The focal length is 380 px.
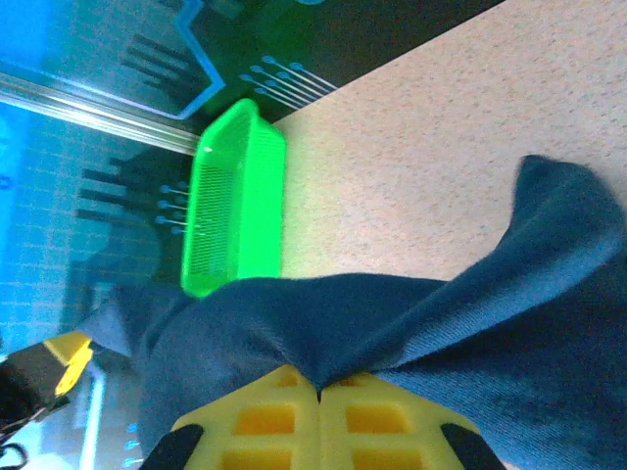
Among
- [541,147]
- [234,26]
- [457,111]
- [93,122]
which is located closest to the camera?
[541,147]

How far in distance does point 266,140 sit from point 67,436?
71.0 centimetres

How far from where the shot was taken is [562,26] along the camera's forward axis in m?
0.366

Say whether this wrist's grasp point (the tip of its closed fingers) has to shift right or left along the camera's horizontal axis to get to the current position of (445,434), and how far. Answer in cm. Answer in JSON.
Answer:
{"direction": "right", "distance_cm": 1.9}

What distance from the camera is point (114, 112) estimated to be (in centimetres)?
81.1

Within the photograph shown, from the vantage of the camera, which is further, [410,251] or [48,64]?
[48,64]

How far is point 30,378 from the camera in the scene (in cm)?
36.6

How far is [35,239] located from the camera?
2.449 feet

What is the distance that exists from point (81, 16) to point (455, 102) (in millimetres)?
519

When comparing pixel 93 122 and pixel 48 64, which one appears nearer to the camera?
pixel 48 64

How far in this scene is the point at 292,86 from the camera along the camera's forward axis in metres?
0.649

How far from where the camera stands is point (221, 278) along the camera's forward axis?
2.694ft

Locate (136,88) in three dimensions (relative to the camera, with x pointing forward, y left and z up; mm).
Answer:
(717, 336, 283)

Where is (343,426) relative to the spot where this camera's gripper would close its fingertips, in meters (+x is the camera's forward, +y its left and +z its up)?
(-0.030, -0.003, 0.004)

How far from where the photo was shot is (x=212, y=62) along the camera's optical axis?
60.7 cm

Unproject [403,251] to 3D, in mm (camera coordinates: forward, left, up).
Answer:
(479, -110, -15)

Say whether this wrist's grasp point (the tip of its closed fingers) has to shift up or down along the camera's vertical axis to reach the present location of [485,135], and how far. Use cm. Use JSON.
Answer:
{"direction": "up", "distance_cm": 14.7}

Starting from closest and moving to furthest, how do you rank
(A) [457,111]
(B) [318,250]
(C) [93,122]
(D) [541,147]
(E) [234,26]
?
(D) [541,147] < (A) [457,111] < (E) [234,26] < (B) [318,250] < (C) [93,122]

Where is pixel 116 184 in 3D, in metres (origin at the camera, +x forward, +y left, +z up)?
(0.840, 0.438, 0.120)

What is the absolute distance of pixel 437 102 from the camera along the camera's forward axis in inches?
18.53

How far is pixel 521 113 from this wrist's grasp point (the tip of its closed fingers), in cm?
39.4

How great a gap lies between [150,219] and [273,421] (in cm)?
89.4

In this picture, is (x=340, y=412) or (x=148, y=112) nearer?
(x=340, y=412)

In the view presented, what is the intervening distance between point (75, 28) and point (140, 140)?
330mm

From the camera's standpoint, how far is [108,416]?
0.811 m

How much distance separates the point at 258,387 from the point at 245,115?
69.1 centimetres

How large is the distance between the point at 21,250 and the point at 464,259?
795mm
